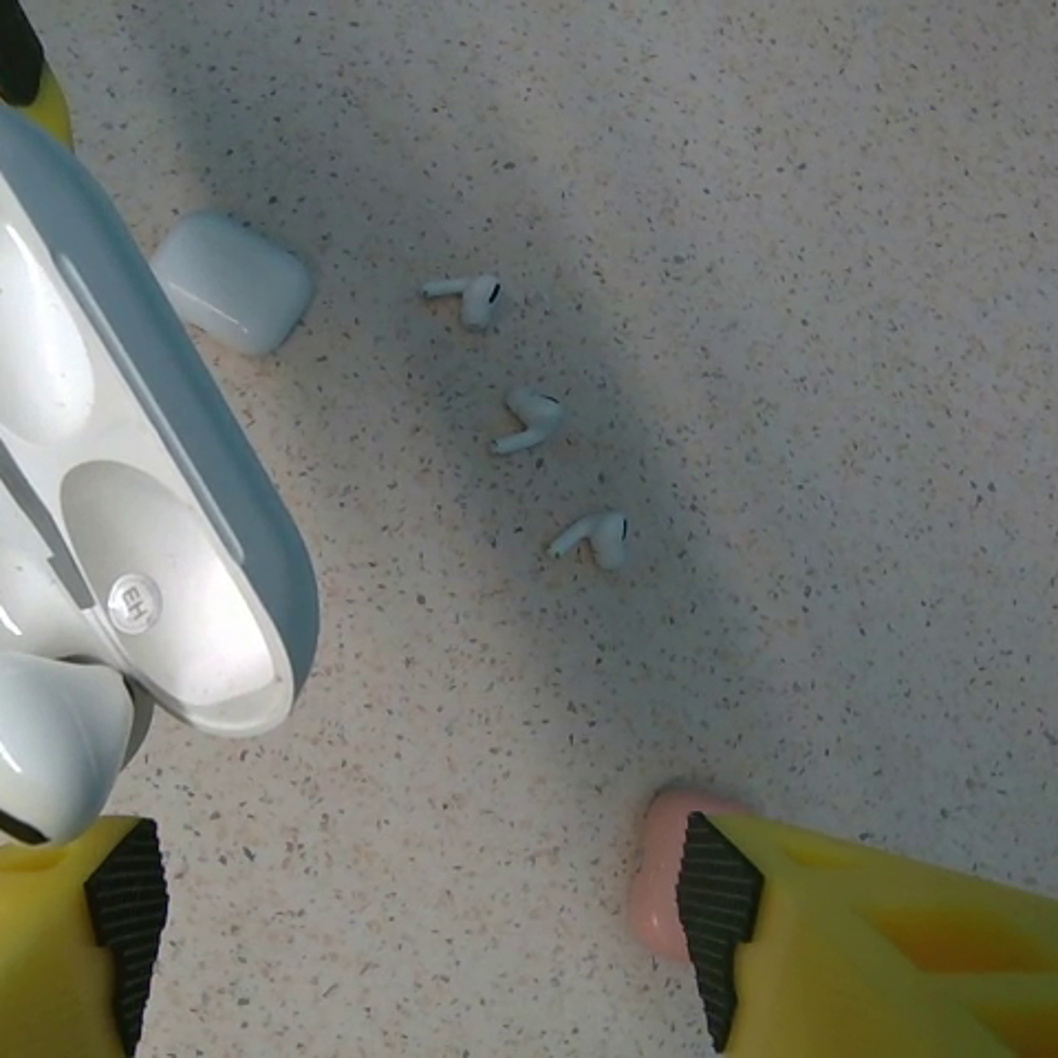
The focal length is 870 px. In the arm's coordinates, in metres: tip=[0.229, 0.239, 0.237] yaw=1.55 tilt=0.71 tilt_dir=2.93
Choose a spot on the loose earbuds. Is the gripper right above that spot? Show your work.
Loose earbuds: pixel (530, 422)
Going straight down, the gripper lands at: (316, 779)
Gap right in the image ≈ 0.081 m
Gap up in the image ≈ 0.137 m
Image right, in the arm's axes = (cos(yaw), sin(yaw)) = (cos(1.55), sin(1.55)) = (0.021, 1.000)
Image up, in the arm's axes = (-sin(yaw), cos(yaw)) = (-1.000, 0.021)
Move = gap right × image right + gap up × image up = 0.081 × (0.021, 1.000) + 0.137 × (-1.000, 0.021) = (-0.135, 0.084) m
Target = tip + move = (0.229, 0.239) + (-0.135, 0.084) = (0.094, 0.323) m
Length of the move = √((-0.135)² + 0.084²) = 0.159 m
Lined up (within 0.02 m)? 0.159 ≥ 0.02, so no
